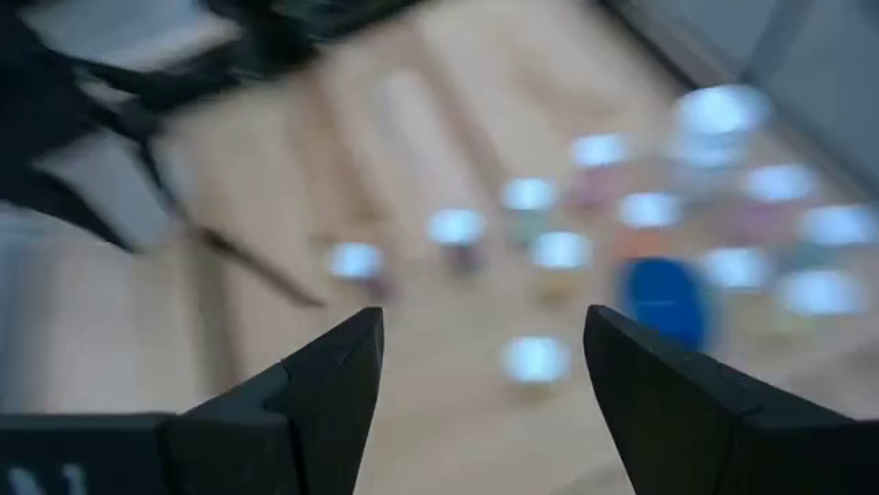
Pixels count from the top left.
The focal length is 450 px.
Question: Determine if the end effector, advanced 40 cm along its pointing direction, would still be short of the wide white cap at (563,248). (Y/N)
Answer: N

Question: Is the target, the wide white cap at (563,248), left or right of where the fingers are?
Answer: The wide white cap at (563,248)? right.

